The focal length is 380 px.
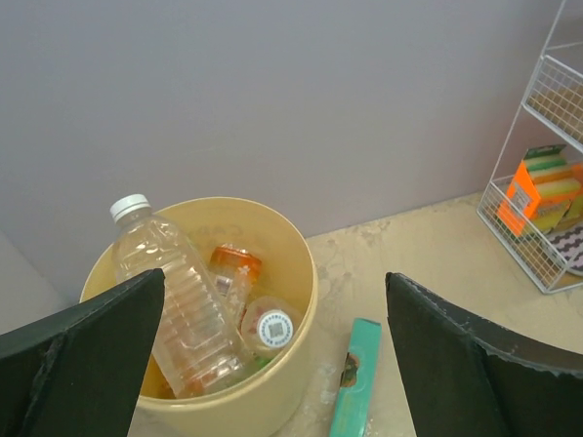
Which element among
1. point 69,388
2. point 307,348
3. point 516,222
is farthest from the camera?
point 516,222

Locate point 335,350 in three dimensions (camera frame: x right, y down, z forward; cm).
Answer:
(6.7, 20.0, 57.5)

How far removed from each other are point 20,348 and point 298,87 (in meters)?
0.490

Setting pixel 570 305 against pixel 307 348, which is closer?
pixel 307 348

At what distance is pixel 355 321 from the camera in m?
0.552

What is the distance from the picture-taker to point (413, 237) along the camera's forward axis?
0.712 metres

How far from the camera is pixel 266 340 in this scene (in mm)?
316

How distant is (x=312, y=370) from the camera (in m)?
0.557

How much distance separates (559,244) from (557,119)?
9.16 inches

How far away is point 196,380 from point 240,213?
7.73 inches

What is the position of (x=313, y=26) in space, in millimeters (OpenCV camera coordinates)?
(28, -237, 466)

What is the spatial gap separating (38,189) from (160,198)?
0.157m

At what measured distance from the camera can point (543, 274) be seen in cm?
62.4

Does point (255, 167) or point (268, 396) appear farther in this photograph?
point (255, 167)

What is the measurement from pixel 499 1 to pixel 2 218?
74.2 cm

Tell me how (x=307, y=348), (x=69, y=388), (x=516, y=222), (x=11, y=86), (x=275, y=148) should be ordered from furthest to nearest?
(x=516, y=222) → (x=275, y=148) → (x=11, y=86) → (x=307, y=348) → (x=69, y=388)

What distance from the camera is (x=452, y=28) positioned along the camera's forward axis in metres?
0.517

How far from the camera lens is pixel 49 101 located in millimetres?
439

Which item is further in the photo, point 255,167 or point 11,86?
point 255,167

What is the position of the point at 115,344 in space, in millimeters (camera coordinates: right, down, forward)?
(-50, 36, 107)

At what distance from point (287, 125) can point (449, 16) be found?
26.2 cm

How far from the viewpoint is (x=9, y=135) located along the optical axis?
451 millimetres

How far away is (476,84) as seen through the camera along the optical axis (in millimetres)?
593
